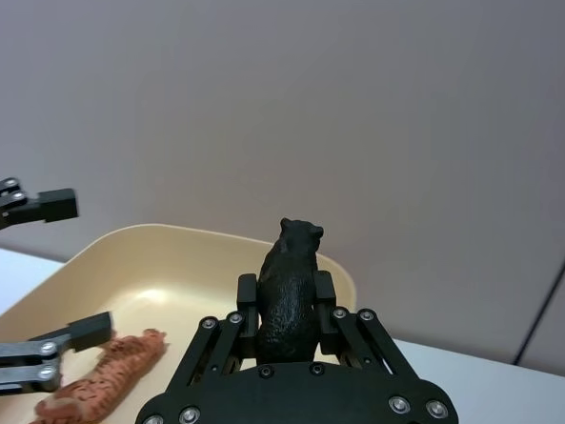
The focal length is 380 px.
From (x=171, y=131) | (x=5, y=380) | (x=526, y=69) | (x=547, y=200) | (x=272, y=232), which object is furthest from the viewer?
(x=272, y=232)

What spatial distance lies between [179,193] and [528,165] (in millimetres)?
290

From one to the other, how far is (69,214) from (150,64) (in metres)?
0.15

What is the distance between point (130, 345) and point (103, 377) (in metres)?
0.03

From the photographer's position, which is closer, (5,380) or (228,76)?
(5,380)

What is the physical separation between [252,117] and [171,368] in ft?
0.73

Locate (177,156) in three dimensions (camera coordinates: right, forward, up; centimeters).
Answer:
(-9.5, 33.7, 5.0)

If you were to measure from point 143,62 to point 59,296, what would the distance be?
21.1 cm

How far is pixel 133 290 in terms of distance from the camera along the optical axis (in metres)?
0.39

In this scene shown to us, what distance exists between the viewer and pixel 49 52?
1.025ft

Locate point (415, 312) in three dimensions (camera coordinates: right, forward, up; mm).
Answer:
(128, 362, -97)

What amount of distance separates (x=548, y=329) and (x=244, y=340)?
31.8 cm

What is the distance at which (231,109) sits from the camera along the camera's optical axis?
0.30 metres

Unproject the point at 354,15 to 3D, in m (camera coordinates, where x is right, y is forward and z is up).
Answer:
(0.048, 0.243, 0.129)

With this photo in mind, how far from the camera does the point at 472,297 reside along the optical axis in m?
0.34

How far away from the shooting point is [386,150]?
286 millimetres

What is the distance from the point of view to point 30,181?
39.7 cm

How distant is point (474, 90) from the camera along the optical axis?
0.819 feet

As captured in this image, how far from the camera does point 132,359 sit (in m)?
0.30

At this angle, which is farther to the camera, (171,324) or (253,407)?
(171,324)

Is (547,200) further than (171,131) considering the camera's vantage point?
No

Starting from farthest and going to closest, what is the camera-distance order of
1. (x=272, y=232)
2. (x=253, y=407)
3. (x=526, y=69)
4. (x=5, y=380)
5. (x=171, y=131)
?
(x=272, y=232) > (x=171, y=131) > (x=526, y=69) > (x=5, y=380) > (x=253, y=407)

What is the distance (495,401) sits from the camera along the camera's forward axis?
1.030 ft
